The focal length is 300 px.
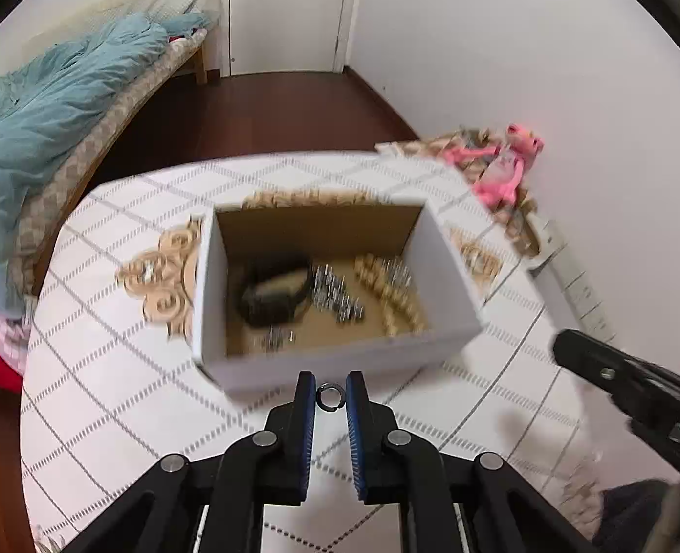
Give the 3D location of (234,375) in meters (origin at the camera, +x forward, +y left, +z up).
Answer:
(0.162, 0.062, -0.057)

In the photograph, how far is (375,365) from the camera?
194 millimetres

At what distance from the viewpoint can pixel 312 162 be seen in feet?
1.238

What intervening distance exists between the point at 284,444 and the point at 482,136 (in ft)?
3.296

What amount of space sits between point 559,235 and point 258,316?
778 mm

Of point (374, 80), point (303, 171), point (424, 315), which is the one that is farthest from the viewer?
point (374, 80)

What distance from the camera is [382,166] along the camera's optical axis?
0.394 m

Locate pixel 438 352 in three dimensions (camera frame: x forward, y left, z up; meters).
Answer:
(0.199, -0.070, -0.052)

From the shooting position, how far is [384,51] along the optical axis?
1.364 m

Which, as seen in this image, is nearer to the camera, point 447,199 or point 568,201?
point 447,199

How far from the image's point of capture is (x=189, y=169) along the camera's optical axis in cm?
34.5

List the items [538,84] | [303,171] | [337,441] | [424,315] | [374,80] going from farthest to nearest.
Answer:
[374,80] > [538,84] > [303,171] > [424,315] > [337,441]

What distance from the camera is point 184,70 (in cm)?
160.3

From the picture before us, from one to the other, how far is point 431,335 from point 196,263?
0.216m

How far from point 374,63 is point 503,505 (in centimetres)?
205.0

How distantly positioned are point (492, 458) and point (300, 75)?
242.5 centimetres

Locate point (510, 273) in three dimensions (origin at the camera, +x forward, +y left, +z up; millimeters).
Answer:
(314, -201, 7)

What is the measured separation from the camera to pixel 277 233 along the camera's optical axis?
0.789ft

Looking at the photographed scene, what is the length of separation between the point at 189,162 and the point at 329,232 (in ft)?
3.682

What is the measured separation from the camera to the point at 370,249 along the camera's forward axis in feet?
0.914

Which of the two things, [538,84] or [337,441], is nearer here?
[337,441]

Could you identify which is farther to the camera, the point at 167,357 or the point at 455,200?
the point at 455,200

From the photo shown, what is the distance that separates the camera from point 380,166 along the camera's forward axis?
393mm
